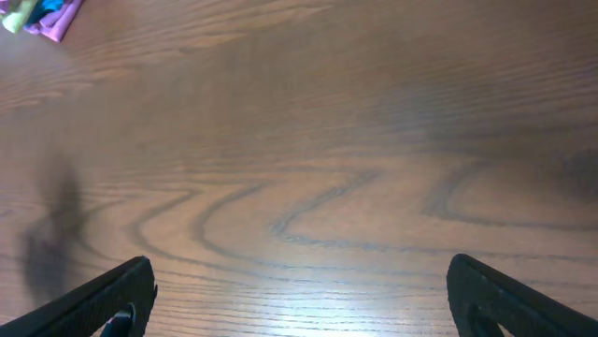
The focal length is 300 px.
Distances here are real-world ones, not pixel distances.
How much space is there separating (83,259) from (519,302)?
46.1 cm

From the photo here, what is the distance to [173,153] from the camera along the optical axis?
35.8cm

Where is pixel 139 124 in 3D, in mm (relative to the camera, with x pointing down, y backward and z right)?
(-55, -392, -203)

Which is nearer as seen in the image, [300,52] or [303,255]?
[303,255]

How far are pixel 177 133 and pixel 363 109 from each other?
221 mm

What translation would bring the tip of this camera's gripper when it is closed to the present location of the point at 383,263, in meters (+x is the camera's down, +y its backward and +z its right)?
(0.043, -0.150, 0.071)

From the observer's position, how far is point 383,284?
24.2 cm

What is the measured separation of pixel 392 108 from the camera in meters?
0.266

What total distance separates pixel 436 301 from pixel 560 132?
0.152 m

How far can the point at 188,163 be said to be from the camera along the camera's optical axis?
0.346 meters

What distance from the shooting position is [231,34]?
0.359m

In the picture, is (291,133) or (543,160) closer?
(543,160)

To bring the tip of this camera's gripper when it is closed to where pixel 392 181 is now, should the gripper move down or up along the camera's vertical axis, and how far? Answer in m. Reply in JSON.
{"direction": "up", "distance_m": 0.023}

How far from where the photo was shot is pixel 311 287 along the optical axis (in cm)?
26.3

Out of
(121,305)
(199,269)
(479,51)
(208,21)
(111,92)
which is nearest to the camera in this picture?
(121,305)

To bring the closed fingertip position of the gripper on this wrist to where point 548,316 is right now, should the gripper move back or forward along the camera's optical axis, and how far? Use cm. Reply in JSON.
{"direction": "back", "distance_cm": 3.7}

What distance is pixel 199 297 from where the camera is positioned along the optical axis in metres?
0.306

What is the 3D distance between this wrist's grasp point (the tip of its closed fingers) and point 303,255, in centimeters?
18.3

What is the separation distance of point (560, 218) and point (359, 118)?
0.163 m

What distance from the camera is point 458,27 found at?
0.846 feet

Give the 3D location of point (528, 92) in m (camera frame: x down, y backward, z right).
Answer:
(-0.057, -0.228, 0.176)

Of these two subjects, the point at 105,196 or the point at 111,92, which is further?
the point at 111,92

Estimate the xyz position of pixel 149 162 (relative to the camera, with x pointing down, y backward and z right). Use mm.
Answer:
(-6, -371, -181)

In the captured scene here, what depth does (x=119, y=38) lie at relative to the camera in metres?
0.447

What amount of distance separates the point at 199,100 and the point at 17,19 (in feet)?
1.224

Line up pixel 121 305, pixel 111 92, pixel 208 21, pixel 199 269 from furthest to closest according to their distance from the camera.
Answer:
pixel 111 92
pixel 208 21
pixel 199 269
pixel 121 305

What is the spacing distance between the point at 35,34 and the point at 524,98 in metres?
0.756
